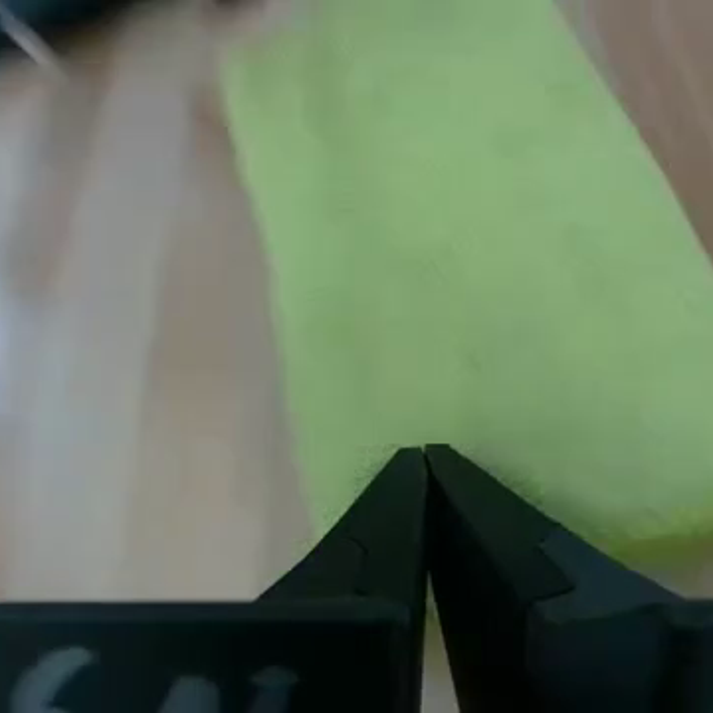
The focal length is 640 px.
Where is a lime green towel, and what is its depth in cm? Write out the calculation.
Position in the image: (509, 327)
Edge pixels: (276, 320), (691, 235)
Size in the image = sqrt((691 - 276)^2 + (320 - 235)^2) = 424 px
Real size: about 8.9 cm
Distance = focal length * real size / size in the image = 640 * 8.9 / 424 = 13.4 cm
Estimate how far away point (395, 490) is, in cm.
8.6
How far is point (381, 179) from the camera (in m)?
0.159
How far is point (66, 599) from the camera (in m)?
0.155
